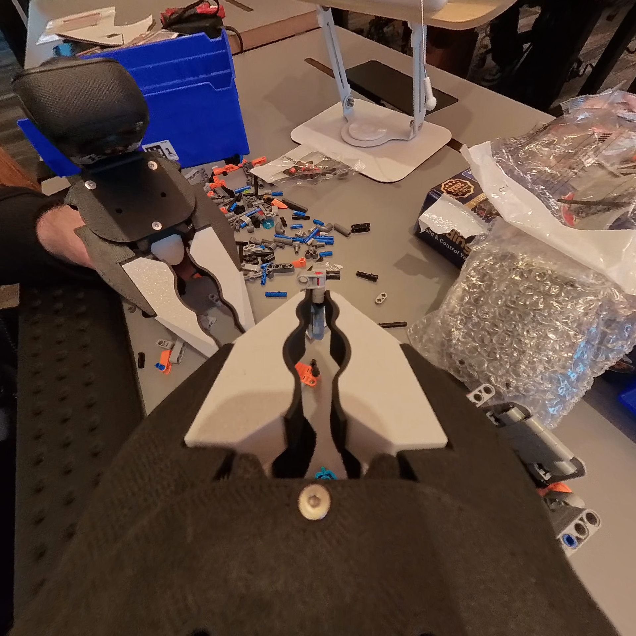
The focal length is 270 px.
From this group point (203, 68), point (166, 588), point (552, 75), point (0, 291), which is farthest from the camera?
point (552, 75)

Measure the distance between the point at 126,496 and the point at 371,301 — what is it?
0.834 feet

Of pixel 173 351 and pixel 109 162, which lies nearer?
pixel 109 162

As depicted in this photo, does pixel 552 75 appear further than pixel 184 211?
Yes

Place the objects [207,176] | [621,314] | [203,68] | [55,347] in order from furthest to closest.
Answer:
[203,68]
[207,176]
[55,347]
[621,314]

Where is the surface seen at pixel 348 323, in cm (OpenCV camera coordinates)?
(1.2, 0.2, 10.5)

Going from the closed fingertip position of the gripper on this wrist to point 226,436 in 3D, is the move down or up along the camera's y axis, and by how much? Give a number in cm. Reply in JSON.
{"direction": "down", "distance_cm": 4.3}

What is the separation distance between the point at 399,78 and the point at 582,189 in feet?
1.59

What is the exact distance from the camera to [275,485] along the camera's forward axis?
0.05m

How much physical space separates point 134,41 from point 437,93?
0.69 meters

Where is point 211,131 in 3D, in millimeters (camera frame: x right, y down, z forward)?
(-158, -278, 398)

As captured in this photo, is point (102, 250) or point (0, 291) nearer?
point (102, 250)

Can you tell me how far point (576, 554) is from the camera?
17.4cm

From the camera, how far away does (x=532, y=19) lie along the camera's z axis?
202.5 cm

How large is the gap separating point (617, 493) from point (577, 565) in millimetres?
58

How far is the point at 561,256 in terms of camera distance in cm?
18.6

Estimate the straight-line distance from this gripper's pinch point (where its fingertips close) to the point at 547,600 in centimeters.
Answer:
13.1

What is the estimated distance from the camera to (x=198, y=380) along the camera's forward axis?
0.261 feet

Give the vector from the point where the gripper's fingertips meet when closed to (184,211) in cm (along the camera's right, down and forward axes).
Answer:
(-9.8, -6.3, 4.3)

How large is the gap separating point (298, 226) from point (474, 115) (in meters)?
0.37

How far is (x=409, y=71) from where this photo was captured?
545 mm

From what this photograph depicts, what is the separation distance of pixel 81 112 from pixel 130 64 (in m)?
0.54

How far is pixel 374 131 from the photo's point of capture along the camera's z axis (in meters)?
0.42

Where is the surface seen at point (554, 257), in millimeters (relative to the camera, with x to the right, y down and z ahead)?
(166, -42, 187)

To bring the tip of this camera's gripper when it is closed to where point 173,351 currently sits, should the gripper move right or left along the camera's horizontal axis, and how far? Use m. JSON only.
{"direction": "left", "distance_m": 0.145}

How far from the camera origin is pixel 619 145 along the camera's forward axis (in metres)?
0.23

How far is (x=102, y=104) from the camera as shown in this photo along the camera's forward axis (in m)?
0.11
